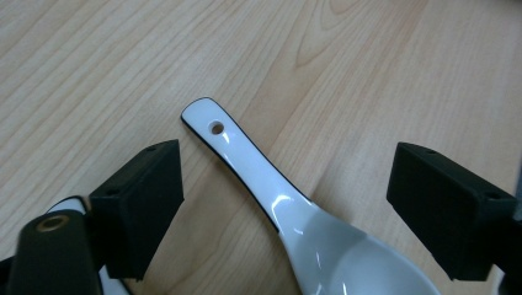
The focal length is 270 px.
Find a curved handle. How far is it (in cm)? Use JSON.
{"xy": [206, 118], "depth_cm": 11.8}
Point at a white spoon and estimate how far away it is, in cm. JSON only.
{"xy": [345, 263], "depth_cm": 10.1}
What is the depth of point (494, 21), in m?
0.171
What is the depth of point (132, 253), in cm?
6.5
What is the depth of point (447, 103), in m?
0.146
